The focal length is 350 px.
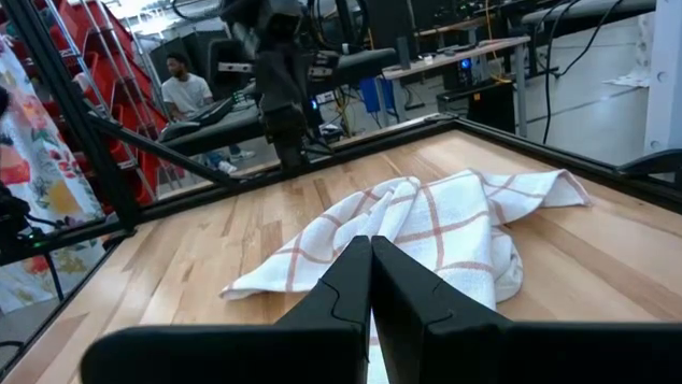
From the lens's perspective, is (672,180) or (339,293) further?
(672,180)

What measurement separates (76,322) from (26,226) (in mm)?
366

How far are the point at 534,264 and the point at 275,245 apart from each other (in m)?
0.320

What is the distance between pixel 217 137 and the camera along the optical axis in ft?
3.245

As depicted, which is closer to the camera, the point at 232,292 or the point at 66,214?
the point at 232,292

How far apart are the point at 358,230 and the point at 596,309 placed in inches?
9.32

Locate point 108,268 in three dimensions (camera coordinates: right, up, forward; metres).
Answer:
(-0.386, -0.127, 0.573)

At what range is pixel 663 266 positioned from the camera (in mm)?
287

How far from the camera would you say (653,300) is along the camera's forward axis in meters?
0.259

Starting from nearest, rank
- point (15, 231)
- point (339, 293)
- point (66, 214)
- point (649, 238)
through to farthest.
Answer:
point (339, 293) → point (649, 238) → point (15, 231) → point (66, 214)

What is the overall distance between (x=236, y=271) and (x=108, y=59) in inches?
101.39

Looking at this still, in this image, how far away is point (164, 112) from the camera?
2911 millimetres

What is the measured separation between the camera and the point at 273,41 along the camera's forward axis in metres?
0.467

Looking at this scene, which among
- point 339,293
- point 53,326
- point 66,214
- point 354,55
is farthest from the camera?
point 66,214

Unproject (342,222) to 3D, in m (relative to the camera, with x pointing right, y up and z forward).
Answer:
(0.002, -0.037, 0.432)

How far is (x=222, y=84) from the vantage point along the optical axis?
458 millimetres

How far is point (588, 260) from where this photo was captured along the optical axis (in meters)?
0.313

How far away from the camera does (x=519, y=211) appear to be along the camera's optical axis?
388 mm

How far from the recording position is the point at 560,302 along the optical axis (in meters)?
0.279

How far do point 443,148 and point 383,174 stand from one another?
0.143 metres

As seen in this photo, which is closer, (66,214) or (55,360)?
(55,360)

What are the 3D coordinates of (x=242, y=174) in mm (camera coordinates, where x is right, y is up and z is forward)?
(-225, 39, 799)

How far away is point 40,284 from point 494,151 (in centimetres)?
234.0
